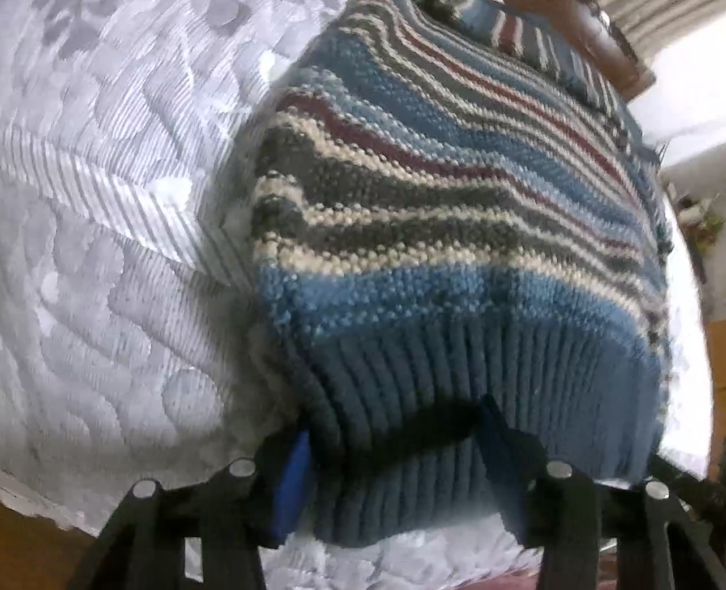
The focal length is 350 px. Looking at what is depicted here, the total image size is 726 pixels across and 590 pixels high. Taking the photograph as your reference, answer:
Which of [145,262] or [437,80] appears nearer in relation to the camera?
[145,262]

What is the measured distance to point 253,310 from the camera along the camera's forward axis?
0.356 feet

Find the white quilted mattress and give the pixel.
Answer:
[88,242]

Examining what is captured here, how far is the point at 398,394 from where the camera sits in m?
0.101

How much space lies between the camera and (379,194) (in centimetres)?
11.7

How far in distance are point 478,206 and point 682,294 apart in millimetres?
575

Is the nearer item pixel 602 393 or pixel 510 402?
pixel 510 402

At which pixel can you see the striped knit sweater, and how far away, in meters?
[445, 219], 0.121 meters

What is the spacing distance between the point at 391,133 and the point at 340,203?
1.52 inches

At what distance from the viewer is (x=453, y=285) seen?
0.371 feet

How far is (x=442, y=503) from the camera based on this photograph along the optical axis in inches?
3.97

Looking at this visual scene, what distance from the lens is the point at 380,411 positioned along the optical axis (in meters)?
0.098

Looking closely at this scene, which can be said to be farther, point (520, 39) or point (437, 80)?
point (520, 39)

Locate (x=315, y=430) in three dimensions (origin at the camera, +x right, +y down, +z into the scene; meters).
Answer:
(-0.014, 0.039, 0.095)

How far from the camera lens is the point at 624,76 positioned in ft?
3.926

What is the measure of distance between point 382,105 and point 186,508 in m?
0.146

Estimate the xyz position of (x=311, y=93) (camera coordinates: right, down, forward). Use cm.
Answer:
(-2.1, -7.5, 11.4)

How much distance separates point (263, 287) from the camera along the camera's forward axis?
0.099m

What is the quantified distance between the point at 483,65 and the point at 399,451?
9.10 inches
